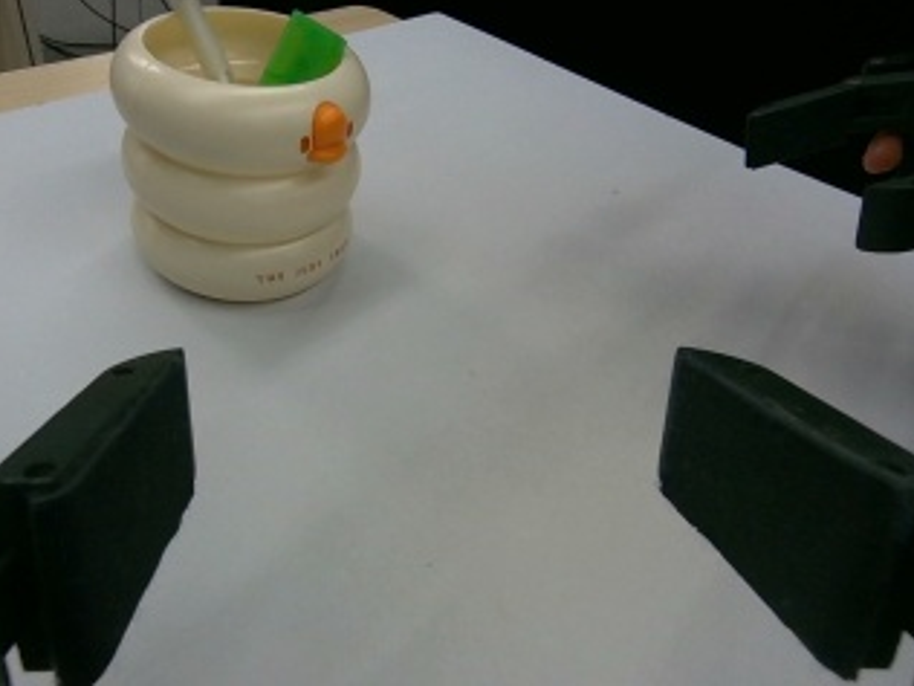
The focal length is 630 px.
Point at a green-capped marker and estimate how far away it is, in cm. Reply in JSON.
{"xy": [308, 53], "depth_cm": 25.0}
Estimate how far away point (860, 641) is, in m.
0.067
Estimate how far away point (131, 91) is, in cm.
22.7
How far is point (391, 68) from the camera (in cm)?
50.6
